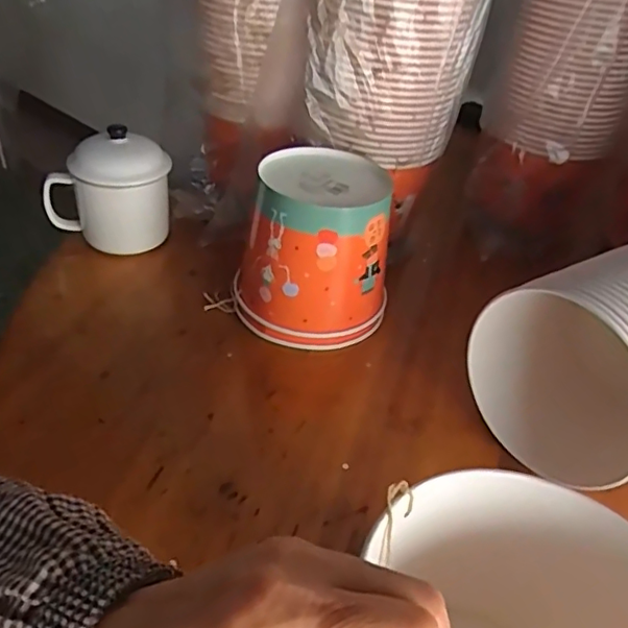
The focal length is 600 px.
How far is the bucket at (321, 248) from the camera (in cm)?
61.1
